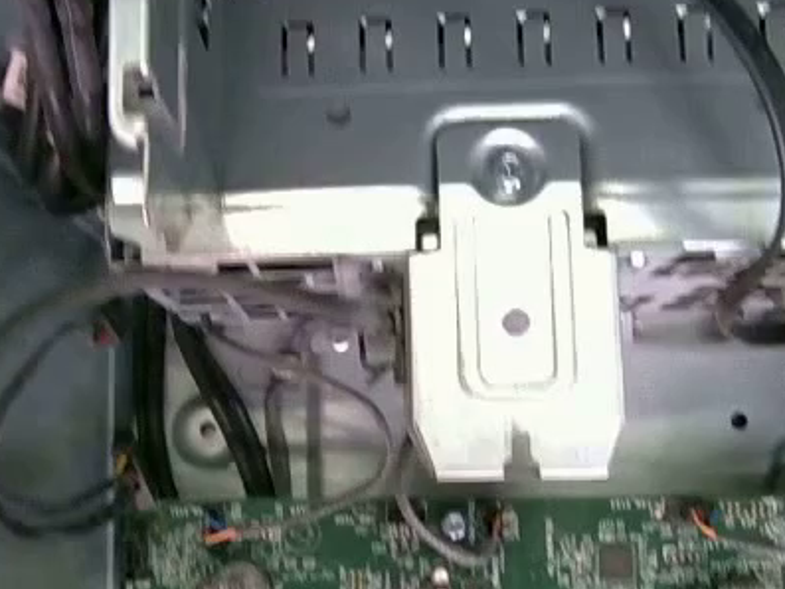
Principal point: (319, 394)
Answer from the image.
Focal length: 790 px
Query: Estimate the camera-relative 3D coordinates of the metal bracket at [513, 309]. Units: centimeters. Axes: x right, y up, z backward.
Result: 4.4, 2.0, -18.0
